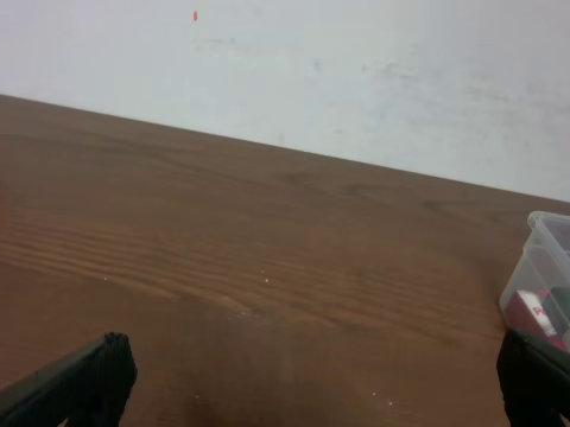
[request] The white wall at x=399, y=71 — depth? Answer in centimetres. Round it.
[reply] approx. 54 centimetres
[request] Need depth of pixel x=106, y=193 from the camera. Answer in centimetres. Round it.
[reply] approx. 44 centimetres
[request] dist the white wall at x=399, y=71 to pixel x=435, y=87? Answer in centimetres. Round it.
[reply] approx. 6 centimetres
